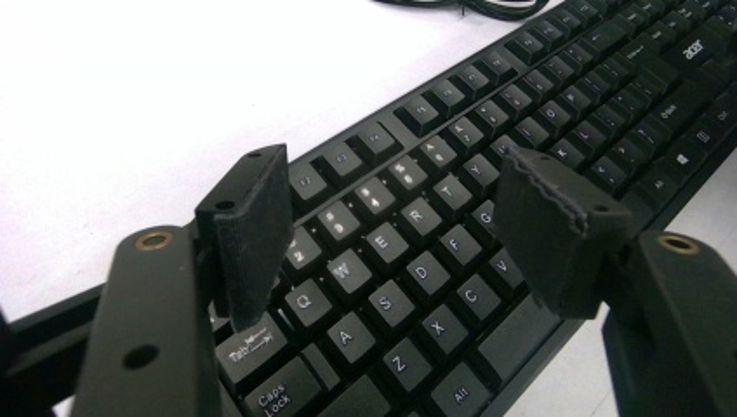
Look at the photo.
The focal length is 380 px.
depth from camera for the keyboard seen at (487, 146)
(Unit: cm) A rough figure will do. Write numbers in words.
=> Eighteen centimetres.
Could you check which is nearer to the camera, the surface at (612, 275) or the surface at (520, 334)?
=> The surface at (612, 275).
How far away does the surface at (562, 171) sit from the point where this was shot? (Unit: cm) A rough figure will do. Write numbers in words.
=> Nine centimetres.
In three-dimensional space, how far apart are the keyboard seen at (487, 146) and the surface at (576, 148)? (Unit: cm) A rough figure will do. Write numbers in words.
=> Four centimetres.
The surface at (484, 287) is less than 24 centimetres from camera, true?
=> Yep.
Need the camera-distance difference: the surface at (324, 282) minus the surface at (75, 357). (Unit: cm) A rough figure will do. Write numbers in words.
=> Eight centimetres.
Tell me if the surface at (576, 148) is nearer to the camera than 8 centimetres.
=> Nope.
